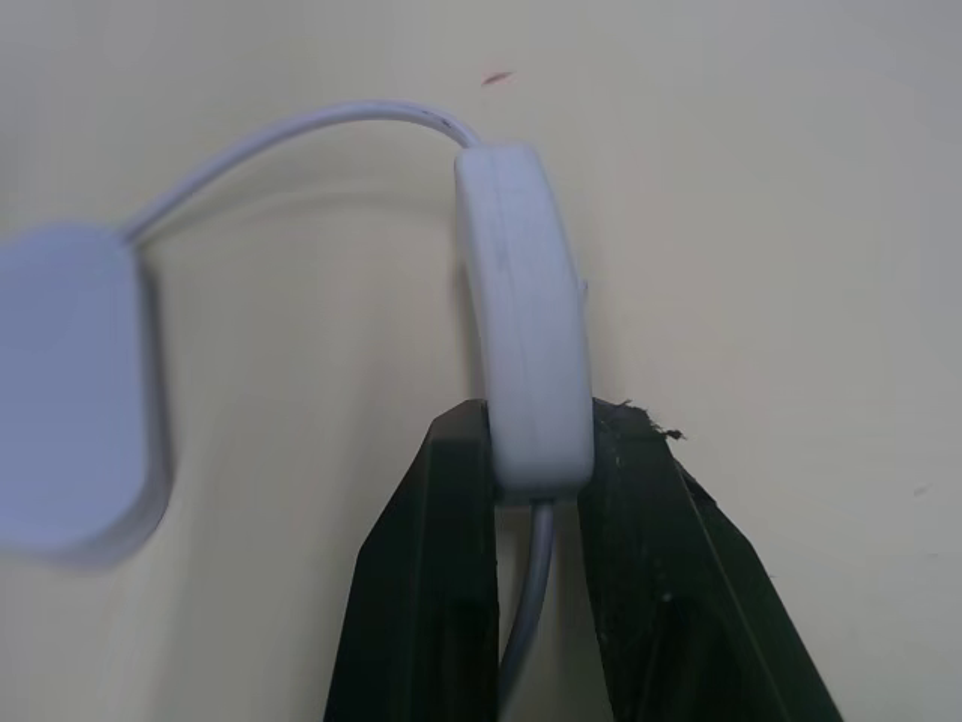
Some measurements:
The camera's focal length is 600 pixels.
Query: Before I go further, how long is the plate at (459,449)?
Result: I can't tell, because I don't see any plate.
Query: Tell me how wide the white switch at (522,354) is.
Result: 1.4 centimetres wide.
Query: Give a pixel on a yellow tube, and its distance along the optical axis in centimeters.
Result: No yellow tube in view, so I can't say.
